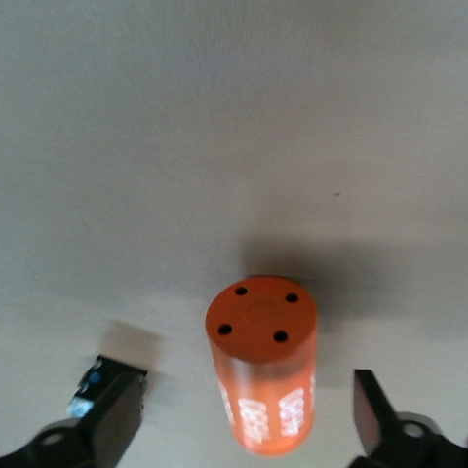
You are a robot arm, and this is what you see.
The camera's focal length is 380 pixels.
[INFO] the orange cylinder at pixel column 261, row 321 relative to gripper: 1 centimeter to the right, 3 centimeters up and 1 centimeter back
